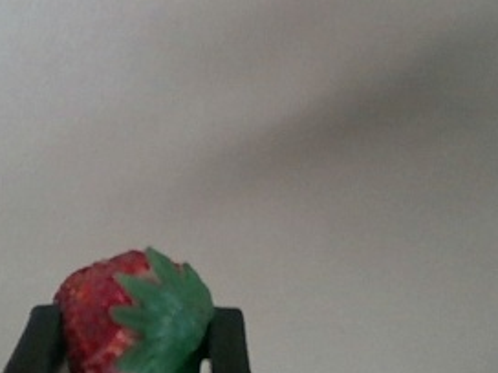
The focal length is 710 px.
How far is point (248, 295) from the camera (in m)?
0.336
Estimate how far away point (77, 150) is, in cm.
32.3
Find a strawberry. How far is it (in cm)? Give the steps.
Pixel: (136, 308)
Edges: (66, 346), (212, 313)
Apparent size = sqrt((212 - 66)^2 + (346 - 313)^2) = 150 px
Real size ≈ 3.1 cm
Distance = focal length * real size / apparent size = 710 * 3.1 / 150 = 14.7 cm
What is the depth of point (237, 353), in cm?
13.6
